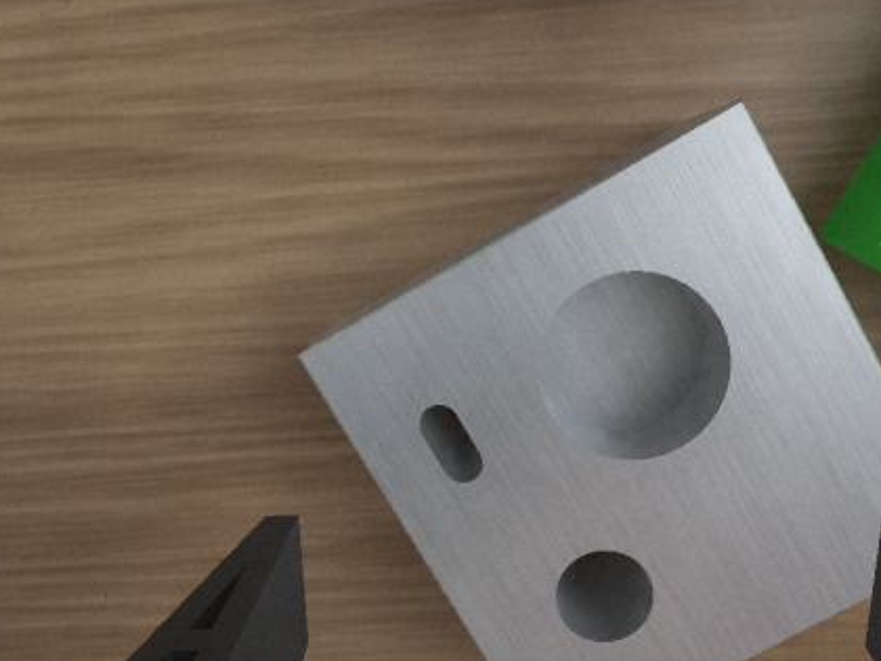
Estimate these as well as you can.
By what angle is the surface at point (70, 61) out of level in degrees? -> 0
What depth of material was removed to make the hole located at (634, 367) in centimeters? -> 1.7
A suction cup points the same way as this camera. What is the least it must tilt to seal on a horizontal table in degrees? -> 10
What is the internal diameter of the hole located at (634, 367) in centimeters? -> 3.2
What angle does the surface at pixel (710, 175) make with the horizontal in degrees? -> 0
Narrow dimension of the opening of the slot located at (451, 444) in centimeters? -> 0.7
